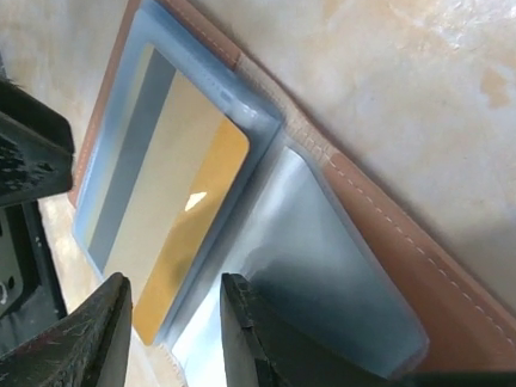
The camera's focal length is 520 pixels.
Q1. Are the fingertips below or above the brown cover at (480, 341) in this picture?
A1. Above

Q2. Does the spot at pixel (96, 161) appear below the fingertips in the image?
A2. No

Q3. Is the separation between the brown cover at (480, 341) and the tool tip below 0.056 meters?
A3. No

